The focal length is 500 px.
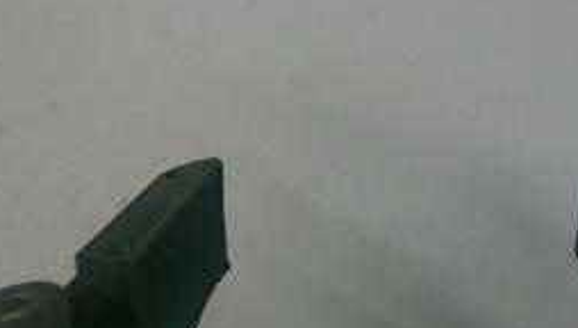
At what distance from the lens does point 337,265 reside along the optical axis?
14.0 cm

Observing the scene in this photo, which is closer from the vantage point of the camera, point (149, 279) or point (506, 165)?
point (149, 279)

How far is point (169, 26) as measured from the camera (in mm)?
199

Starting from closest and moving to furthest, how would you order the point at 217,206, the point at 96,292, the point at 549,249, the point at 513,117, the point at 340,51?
the point at 96,292 < the point at 217,206 < the point at 549,249 < the point at 513,117 < the point at 340,51

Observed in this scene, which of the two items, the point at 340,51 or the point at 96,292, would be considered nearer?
the point at 96,292

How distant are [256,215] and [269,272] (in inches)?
0.73

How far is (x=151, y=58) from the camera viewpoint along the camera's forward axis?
19.2 cm

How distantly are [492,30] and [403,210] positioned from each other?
0.262ft

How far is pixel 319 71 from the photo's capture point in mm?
176

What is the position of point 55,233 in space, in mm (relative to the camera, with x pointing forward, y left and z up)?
(161, 70, -21)

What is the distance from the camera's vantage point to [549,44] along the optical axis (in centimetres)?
16.6

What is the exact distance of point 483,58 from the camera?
167 mm

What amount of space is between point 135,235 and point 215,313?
7.3 cm

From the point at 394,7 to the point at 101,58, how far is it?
0.370ft

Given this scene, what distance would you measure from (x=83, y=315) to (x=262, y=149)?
9.8 cm

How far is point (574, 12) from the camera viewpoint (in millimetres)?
171

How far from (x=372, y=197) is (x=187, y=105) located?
7.3cm

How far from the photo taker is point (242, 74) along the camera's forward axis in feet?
0.59

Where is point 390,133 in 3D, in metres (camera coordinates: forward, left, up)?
(0.159, -0.033, 0.010)

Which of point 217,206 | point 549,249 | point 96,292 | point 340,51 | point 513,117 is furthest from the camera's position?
point 340,51

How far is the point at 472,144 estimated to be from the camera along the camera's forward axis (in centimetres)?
15.2

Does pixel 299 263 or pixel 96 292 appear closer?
pixel 96 292

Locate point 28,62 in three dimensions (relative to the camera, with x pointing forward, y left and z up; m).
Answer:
(0.201, 0.097, 0.038)
